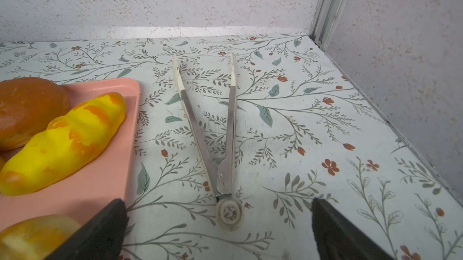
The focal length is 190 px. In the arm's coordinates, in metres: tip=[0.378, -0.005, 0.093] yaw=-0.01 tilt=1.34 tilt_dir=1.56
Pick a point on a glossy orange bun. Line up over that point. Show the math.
Glossy orange bun: pixel (11, 110)
Where the gripper would land: (221, 258)
Offset right in the image ≈ -0.214 m
Offset up in the image ≈ 0.108 m
Image right, in the arm's axes = (cos(yaw), sin(yaw)) = (cos(-0.01), sin(-0.01)) = (1.000, -0.010)
Image up, in the arm's axes = (-sin(yaw), cos(yaw)) = (0.010, 1.000)
Move = offset right × image right + offset up × image up = -0.214 × (1.000, -0.010) + 0.108 × (0.010, 1.000) = (-0.213, 0.110) m
Target = tip + move = (0.378, -0.005) + (-0.213, 0.110) = (0.165, 0.105) m
Distance to move = √((-0.213)² + 0.110²) = 0.240 m
Lined up to begin with (within 0.02 m)? 0.240 ≥ 0.02, so no
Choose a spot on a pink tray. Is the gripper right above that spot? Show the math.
Pink tray: pixel (78, 196)
Where the gripper would land: (221, 258)
Offset right in the image ≈ -0.132 m
Offset up in the image ≈ 0.045 m
Image right, in the arm's axes = (cos(yaw), sin(yaw)) = (cos(-0.01), sin(-0.01)) = (1.000, -0.010)
Image up, in the arm's axes = (-sin(yaw), cos(yaw)) = (0.010, 1.000)
Move = offset right × image right + offset up × image up = -0.132 × (1.000, -0.010) + 0.045 × (0.010, 1.000) = (-0.132, 0.046) m
Target = tip + move = (0.378, -0.005) + (-0.132, 0.046) = (0.246, 0.041) m
Distance to move = √((-0.132)² + 0.046²) = 0.140 m
Lined up (within 0.02 m)? 0.140 ≥ 0.02, so no
